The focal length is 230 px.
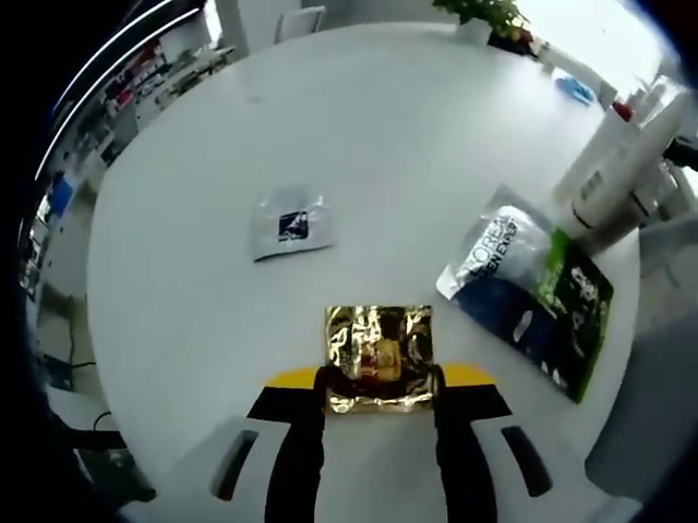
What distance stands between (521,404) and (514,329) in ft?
0.170

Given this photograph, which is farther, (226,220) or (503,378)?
(226,220)

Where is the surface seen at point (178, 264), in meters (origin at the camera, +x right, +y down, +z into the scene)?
(-0.168, -0.004, 0.149)

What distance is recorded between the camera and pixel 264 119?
222 millimetres

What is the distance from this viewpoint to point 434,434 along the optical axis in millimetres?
103

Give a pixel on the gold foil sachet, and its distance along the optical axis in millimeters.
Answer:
(378,357), 120 millimeters

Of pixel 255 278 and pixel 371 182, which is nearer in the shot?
pixel 255 278

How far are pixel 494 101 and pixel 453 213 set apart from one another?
0.254 m

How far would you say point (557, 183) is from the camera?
174 millimetres

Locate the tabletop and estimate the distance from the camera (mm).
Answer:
[382, 142], 189 mm

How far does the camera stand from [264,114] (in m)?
0.227

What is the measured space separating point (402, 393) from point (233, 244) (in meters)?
0.155

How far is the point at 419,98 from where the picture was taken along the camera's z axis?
0.745ft

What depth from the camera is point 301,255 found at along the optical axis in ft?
0.485

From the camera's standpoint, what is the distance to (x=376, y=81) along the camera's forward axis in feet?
0.826

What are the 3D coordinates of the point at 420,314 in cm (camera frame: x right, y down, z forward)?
(2.8, 2.6, 13.0)

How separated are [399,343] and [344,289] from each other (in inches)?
1.81

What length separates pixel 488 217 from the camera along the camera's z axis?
15.5 cm
